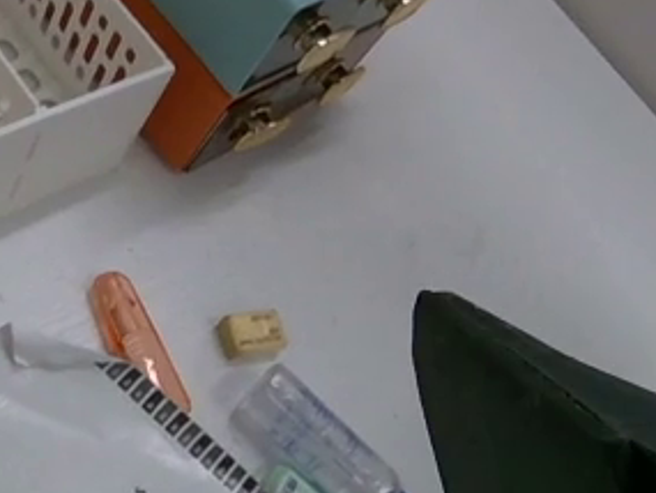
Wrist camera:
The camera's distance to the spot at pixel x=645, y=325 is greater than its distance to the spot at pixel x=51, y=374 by 10.7 inches.
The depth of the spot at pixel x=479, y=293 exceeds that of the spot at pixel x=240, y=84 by 5.9 inches.
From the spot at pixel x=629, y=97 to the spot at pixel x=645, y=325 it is 9.5 inches.
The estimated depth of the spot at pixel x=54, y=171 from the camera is 17.8 inches.
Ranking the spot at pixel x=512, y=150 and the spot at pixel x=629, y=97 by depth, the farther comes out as the spot at pixel x=629, y=97.
